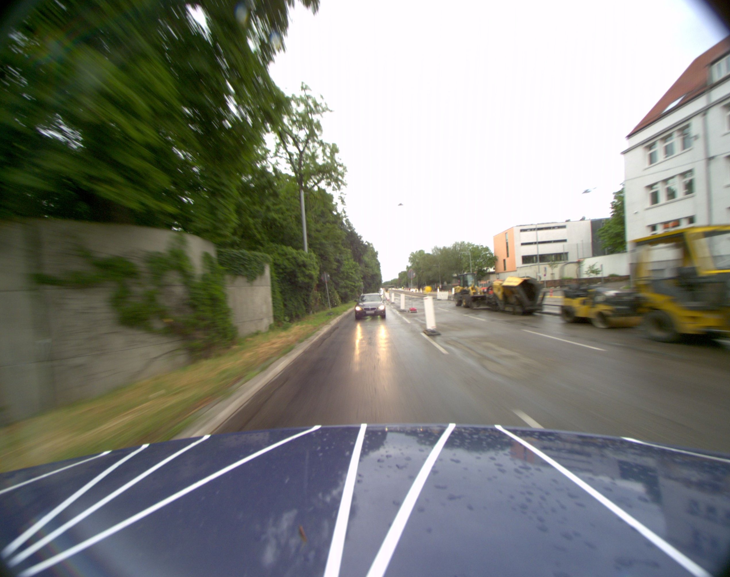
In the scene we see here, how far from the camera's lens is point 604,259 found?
45432mm

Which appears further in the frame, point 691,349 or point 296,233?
point 296,233

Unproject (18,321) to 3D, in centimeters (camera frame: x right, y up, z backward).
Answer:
(-710, -69, -532)

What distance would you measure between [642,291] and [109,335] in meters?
13.2

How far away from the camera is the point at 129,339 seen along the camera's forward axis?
618 centimetres

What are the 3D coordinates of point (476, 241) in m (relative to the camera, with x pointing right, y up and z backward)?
(30.75, 13.06, -72.84)

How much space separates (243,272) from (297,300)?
18.1 ft

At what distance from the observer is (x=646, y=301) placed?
6.74 metres

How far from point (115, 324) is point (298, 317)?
11.7 m

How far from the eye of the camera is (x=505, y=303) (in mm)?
14998

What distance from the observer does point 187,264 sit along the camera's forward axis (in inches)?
290

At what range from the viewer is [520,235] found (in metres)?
59.6

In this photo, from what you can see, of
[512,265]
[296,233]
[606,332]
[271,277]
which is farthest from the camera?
[512,265]

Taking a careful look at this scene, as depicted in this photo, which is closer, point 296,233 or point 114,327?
point 114,327

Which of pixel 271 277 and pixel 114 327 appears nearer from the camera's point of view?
pixel 114 327

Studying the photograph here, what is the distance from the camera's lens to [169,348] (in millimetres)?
6836

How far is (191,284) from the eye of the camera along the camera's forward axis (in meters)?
7.42

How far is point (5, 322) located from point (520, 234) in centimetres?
7017

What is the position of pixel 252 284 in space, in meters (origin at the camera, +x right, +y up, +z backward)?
(-4.97, 0.15, -11.45)

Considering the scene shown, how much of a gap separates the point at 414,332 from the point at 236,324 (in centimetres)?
727

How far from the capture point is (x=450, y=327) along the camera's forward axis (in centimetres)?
1047

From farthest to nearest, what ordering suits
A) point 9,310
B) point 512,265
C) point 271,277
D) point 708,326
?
point 512,265 → point 271,277 → point 708,326 → point 9,310

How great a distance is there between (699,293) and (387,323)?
9.41 metres
